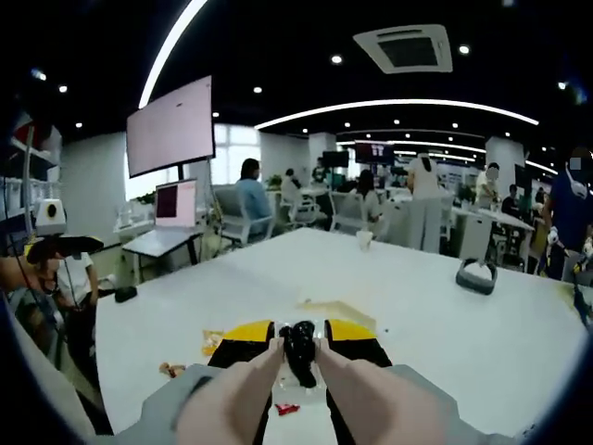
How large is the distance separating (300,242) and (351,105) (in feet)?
11.914

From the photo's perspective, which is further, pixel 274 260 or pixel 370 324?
pixel 274 260

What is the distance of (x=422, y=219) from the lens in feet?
6.055

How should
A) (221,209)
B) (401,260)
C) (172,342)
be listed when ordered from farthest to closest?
(221,209), (401,260), (172,342)

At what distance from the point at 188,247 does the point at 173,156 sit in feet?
1.582

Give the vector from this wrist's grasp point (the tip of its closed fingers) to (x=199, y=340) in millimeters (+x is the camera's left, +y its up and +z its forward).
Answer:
(238, -196, 222)

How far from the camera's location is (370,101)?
3.042m

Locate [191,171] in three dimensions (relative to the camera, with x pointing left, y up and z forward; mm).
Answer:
(2546, 1349, 3950)

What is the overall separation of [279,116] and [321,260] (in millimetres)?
5005

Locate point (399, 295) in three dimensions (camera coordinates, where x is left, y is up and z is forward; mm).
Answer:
(-298, -196, 510)

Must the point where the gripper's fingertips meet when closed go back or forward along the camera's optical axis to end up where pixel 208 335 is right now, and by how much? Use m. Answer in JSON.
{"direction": "forward", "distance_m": 0.225}

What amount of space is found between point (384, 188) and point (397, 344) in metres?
2.810

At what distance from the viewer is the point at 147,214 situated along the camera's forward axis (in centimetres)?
183.0

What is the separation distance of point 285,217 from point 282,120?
2868mm

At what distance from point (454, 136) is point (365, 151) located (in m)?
4.584

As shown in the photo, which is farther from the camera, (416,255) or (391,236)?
(391,236)

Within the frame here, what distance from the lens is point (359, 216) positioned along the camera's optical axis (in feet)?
6.785

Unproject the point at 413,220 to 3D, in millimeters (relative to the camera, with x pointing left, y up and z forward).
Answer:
(-1255, 104, 1914)

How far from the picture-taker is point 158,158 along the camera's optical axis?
0.668 meters

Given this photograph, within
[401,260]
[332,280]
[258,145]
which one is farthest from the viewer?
[258,145]

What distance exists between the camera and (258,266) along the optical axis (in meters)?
0.728

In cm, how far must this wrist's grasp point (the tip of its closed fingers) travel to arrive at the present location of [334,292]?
45.8

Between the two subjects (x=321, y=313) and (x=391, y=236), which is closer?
(x=321, y=313)

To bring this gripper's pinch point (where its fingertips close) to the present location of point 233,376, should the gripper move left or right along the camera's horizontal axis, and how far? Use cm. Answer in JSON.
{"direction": "left", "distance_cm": 3.2}

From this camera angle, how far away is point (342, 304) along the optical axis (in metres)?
0.443

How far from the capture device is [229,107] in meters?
3.698

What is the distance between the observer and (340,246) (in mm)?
920
